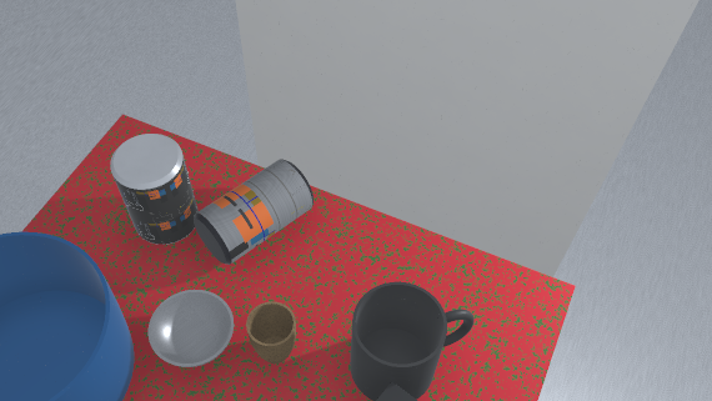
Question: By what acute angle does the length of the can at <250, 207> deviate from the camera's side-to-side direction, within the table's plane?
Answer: 42°.

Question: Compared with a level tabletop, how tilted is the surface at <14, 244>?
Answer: 90°.

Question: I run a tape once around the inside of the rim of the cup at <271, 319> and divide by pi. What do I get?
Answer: 4 cm.

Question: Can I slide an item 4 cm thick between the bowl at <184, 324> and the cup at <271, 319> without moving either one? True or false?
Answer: False.

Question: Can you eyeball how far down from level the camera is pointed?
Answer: 53°.

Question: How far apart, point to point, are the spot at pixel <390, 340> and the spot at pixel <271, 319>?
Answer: 12 cm.

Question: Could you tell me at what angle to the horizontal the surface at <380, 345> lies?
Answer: 0°.

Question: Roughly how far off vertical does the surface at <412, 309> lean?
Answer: 0°.

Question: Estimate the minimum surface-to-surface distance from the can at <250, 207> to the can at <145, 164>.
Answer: 1 cm.

